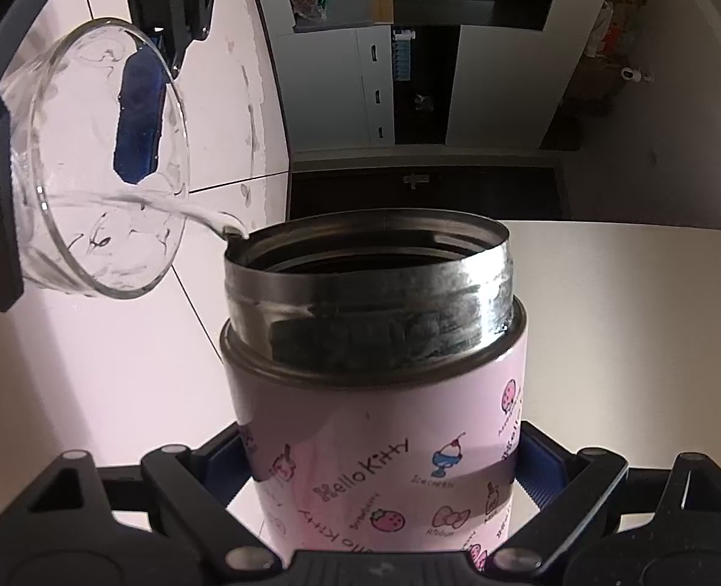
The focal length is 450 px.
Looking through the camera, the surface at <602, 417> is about 1.3 metres away.
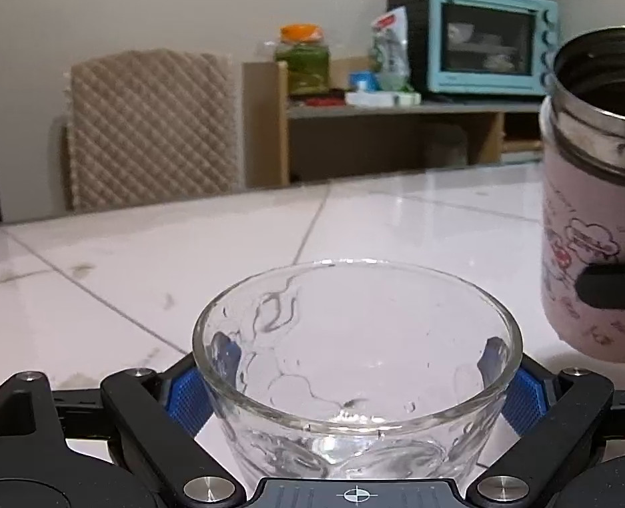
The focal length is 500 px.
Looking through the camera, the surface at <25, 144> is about 1.2 metres away.
